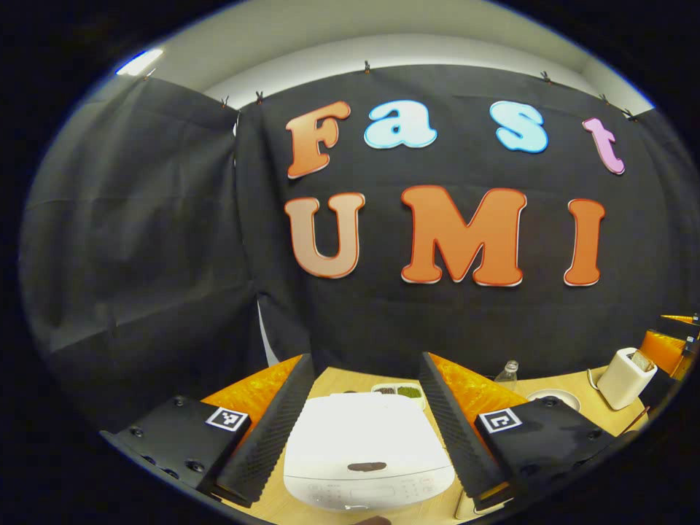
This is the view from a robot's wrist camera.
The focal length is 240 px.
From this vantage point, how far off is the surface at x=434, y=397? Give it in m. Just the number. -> 0.103
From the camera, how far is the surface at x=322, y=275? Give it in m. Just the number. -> 0.870
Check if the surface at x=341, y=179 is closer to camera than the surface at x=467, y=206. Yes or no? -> no
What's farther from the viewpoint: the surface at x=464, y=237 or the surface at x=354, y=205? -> surface at x=354, y=205
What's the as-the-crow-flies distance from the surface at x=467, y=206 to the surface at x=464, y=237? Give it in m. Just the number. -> 0.099
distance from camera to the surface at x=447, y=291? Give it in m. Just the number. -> 0.641
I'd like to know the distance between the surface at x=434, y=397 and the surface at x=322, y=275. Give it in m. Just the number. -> 0.782
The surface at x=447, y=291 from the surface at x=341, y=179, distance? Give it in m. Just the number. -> 0.545
